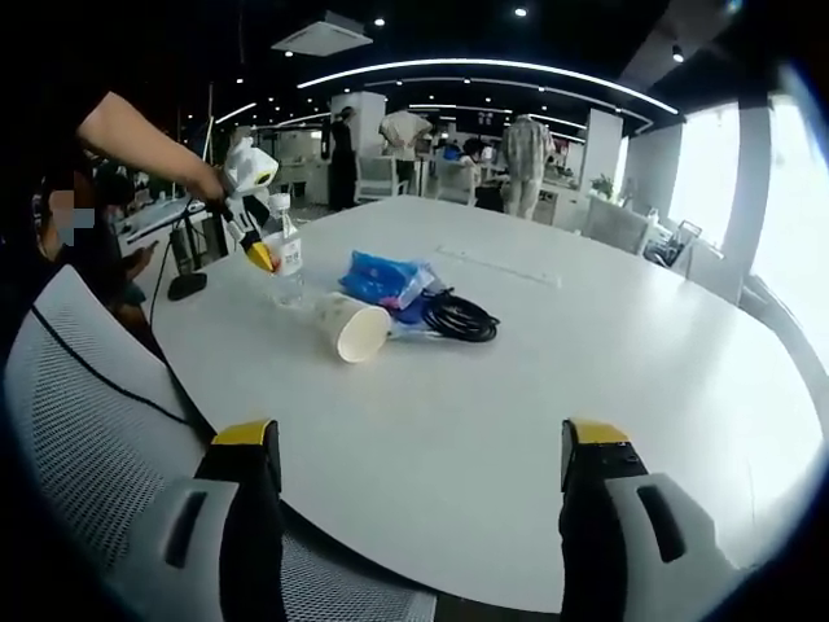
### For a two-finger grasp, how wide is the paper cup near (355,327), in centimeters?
About 9.2cm.

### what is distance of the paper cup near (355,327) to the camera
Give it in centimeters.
I'd estimate 30.5cm.

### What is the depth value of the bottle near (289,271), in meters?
Roughly 0.371m from the viewpoint.

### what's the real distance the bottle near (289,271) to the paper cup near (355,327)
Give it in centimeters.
15.5cm or so.

